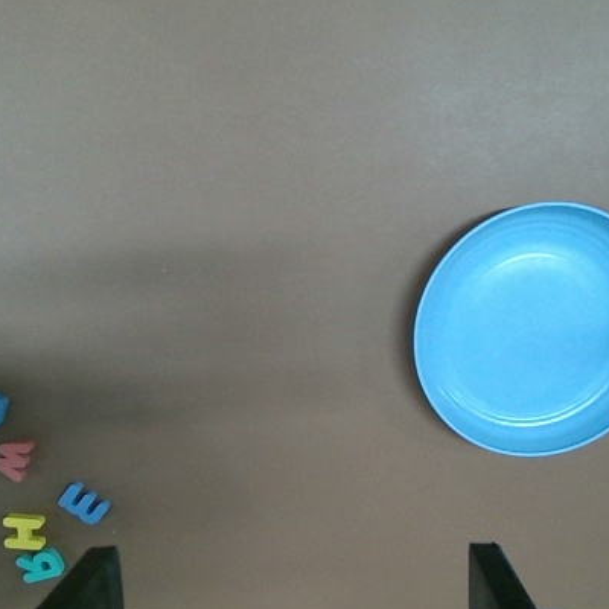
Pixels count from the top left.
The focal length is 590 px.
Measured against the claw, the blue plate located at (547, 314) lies right.
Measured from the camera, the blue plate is 18in away.
